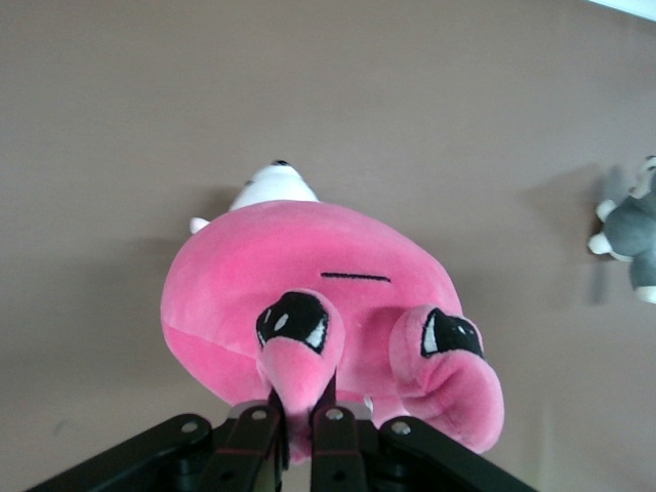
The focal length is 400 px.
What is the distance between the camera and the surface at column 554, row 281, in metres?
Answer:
0.756 m.
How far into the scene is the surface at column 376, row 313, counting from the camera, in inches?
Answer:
7.0 in.
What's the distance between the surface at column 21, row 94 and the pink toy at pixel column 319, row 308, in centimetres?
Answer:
48.2 cm.
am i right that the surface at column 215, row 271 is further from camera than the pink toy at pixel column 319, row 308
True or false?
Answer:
True.
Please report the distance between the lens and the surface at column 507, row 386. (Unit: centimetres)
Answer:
72.7 cm.
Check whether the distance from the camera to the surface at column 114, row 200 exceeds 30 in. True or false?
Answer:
False.
